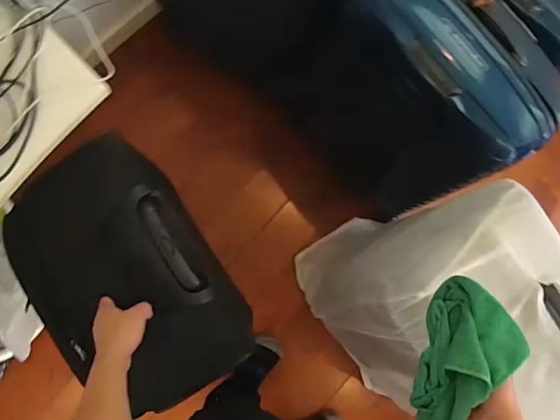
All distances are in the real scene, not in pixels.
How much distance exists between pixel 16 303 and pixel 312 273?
77.8 centimetres

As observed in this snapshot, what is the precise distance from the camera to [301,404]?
1300 mm

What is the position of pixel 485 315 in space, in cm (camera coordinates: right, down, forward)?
(22.6, 11.6, 48.8)

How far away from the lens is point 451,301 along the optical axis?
54.6 cm

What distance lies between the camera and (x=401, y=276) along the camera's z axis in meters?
0.722

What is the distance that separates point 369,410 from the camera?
1.330 metres

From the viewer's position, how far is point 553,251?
0.707 meters

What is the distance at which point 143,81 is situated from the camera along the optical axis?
126.0 cm

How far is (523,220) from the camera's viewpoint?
713 mm

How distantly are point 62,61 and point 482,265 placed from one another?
669 mm

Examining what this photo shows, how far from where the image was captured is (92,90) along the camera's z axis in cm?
58.2

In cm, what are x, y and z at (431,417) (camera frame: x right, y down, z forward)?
(17.0, 23.8, 49.3)

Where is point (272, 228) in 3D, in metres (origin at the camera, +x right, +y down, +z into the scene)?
(-0.021, 0.054, 1.370)

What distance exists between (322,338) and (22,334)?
87.5cm

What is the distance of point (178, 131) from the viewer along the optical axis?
1.259 metres
